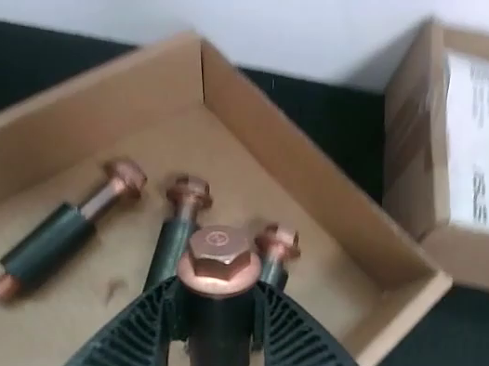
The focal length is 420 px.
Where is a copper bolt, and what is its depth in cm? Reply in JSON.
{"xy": [189, 194], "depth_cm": 19.2}
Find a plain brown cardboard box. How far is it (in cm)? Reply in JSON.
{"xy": [480, 259], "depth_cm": 17.6}
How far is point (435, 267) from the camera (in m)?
0.163
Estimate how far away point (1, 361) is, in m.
0.166
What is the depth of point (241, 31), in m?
0.223
